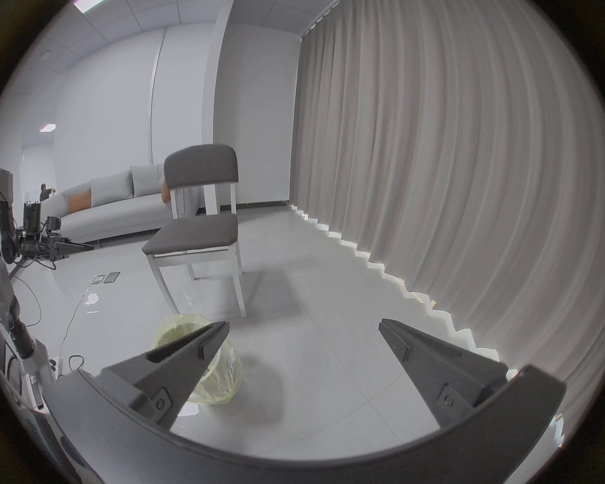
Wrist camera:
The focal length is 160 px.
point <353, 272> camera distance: 118.0 cm.
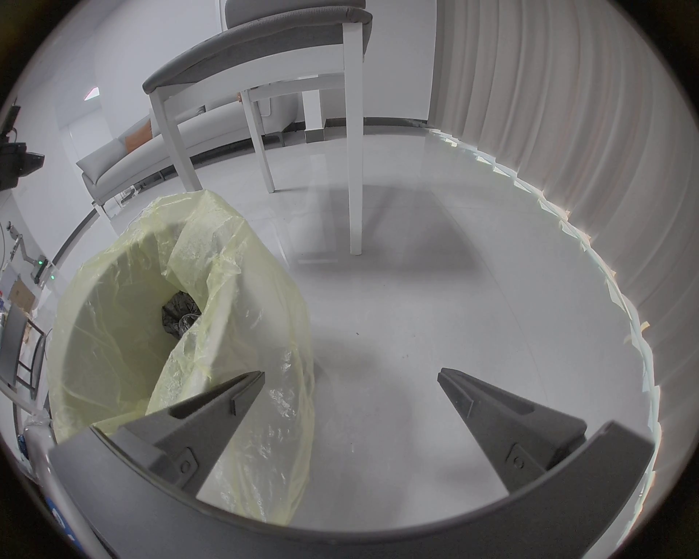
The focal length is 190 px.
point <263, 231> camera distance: 51.9 cm.
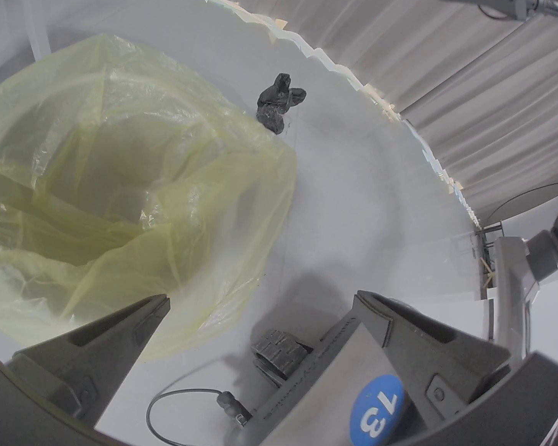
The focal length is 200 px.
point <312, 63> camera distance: 86.2 cm.
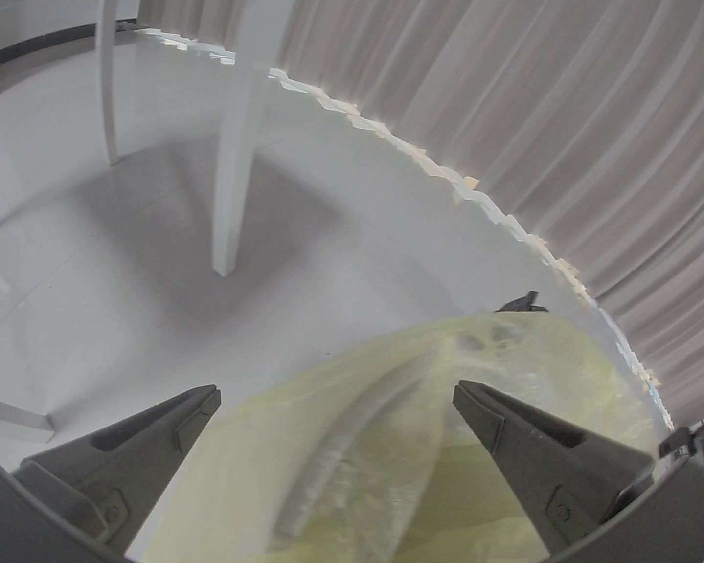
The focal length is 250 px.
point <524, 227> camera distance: 109.8 cm.
